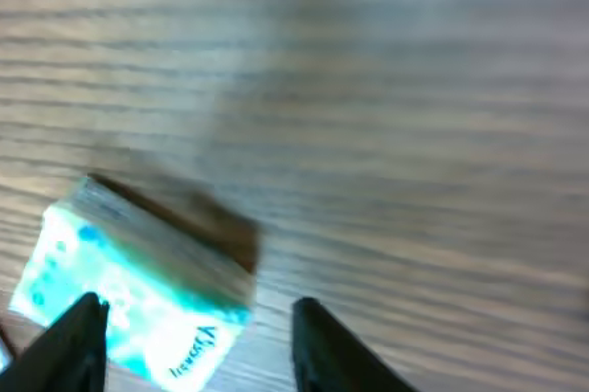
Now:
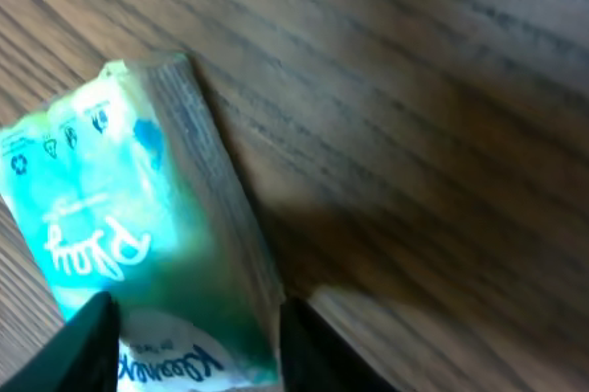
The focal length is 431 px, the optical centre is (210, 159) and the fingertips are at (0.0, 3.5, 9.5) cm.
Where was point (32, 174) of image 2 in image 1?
[47, 298]
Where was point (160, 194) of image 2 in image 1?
[114, 258]
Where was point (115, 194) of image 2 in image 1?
[93, 275]
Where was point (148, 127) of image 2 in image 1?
[86, 229]
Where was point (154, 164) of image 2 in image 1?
[100, 245]
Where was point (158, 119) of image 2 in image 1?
[89, 222]
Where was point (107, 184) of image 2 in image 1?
[86, 273]
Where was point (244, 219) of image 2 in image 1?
[176, 237]
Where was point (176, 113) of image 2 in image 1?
[99, 211]
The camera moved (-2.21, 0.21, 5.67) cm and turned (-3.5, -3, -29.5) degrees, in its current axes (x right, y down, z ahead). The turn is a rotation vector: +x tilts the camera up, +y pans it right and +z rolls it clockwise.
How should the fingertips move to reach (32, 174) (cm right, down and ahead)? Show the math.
In image 1: (47, 298)
Lens distortion: small
With the camera's turn undone = (47, 298) rotated by (3.5, 3, 29.5) degrees = (34, 179)
Shift in y = 179 - 174 = 5 px, too small to triangulate
Estimated depth: about 9.1 cm
Right of the camera = (x - centre x) * depth / focal length = (32 - 210) * 9.1 / 431 = -3.8 cm
Down from the camera = (y - centre y) * depth / focal length = (174 - 159) * 9.1 / 431 = 0.3 cm
From the fingertips = (right, down, depth) - fingertips = (-3.8, 0.3, 9.1) - (0.0, 3.5, 9.5) = (-3.8, -3.2, -0.4) cm
Between the fingers? no
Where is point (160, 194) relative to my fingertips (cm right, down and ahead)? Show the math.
In image 1: (114, 258)
Lens distortion: small
With the camera's turn undone = (114, 258) rotated by (3.5, 3, 29.5) degrees = (108, 178)
Shift in x = 108 - 160 = -52 px
Pixels from centre = 108 - 210 = -102 px
Depth = (focal length * move right - pixels from centre * move ahead) / shift = (431 * (-2.21) - (-102) * 5.67) / (-52) = (-952.51 - (-578.34)) / (-52) = -374.17 / (-52) = 7.2 cm
Right of the camera = (x - centre x) * depth / focal length = (160 - 210) * 7.2 / 431 = -0.8 cm
Down from the camera = (y - centre y) * depth / focal length = (194 - 159) * 7.2 / 431 = 0.6 cm
From the fingertips = (right, down, depth) - fingertips = (-0.8, 0.6, 7.2) - (0.0, 3.5, 9.5) = (-0.8, -2.9, -2.3) cm
Between the fingers? no
